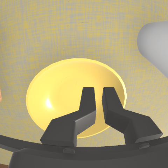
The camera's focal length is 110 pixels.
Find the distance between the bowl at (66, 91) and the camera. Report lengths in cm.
16.4 cm
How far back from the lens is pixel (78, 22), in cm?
12.3 cm
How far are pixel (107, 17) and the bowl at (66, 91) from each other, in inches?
4.6 in
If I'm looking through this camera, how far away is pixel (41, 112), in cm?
15.9 cm
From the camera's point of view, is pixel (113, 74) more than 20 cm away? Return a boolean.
false
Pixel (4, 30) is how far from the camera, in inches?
4.4 in
